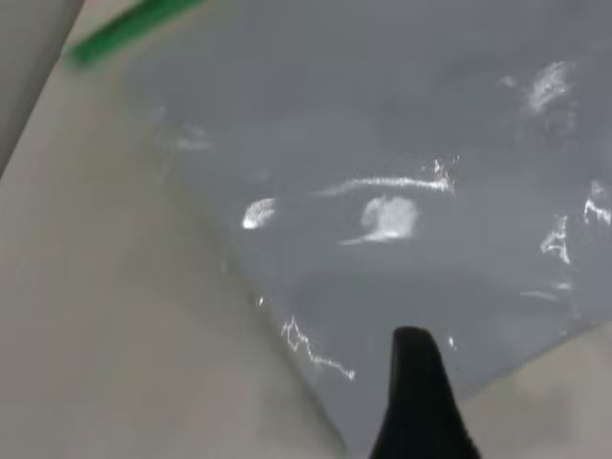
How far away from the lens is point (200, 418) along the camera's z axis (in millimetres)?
303

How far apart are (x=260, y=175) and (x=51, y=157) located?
12.1 cm

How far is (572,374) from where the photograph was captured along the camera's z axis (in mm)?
282

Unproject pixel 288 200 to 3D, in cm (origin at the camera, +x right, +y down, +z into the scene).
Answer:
(-1.3, -1.9, 31.0)

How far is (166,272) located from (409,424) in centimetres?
24.5

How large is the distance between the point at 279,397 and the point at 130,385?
3.14 inches

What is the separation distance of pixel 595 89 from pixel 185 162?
0.708ft

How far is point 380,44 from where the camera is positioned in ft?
1.04

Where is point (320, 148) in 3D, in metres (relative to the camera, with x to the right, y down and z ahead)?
(0.004, -0.047, 0.312)

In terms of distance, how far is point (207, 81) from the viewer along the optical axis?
32.5cm

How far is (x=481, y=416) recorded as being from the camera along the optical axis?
0.935ft

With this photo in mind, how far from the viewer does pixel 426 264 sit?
0.30 metres

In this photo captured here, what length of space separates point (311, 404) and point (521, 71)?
20.2cm

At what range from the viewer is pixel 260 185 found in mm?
314

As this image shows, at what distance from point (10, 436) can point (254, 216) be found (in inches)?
6.88

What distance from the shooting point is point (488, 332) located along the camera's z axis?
0.29 meters

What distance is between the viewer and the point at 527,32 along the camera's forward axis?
30.5 cm

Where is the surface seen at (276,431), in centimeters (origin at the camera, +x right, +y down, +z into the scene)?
(-1.8, 9.9, 29.7)
